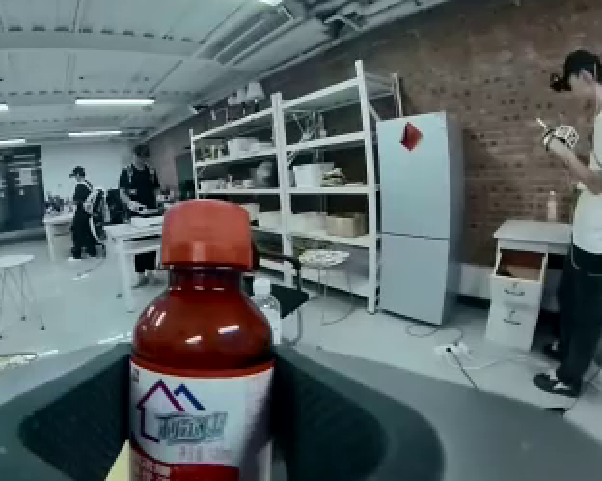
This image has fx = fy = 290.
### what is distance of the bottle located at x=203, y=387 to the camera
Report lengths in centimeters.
8.3

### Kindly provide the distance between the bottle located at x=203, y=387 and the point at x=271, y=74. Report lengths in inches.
163.1

